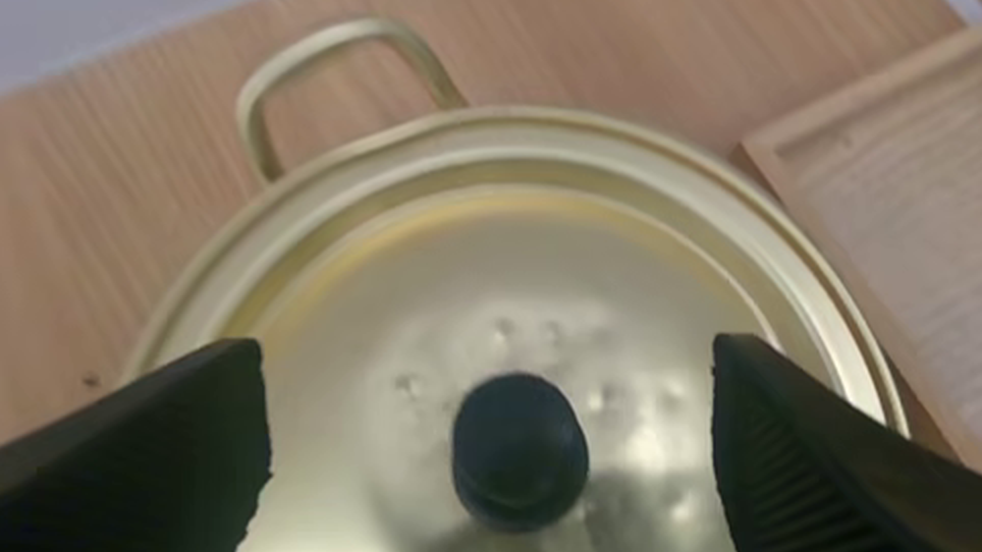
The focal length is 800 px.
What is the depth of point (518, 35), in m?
0.302
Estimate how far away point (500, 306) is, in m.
0.181
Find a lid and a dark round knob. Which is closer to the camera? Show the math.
Lid: pixel (465, 249), depth: about 18.9 cm
Dark round knob: pixel (520, 459), depth: about 14.4 cm
Depths: 14.4 < 18.9
Closer to the camera: dark round knob
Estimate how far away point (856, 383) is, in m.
0.179
